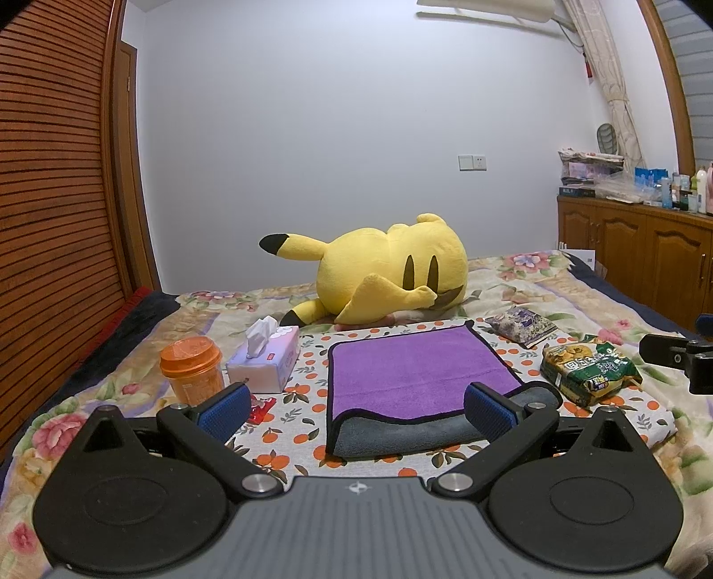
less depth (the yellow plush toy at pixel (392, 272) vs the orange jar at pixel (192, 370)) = the orange jar
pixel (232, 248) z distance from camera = 180.1 centimetres
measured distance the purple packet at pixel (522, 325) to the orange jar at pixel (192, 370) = 56.2 centimetres
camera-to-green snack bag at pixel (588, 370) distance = 39.0 centimetres
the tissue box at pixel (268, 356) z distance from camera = 50.7 centimetres
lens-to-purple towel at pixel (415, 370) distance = 53.4 centimetres
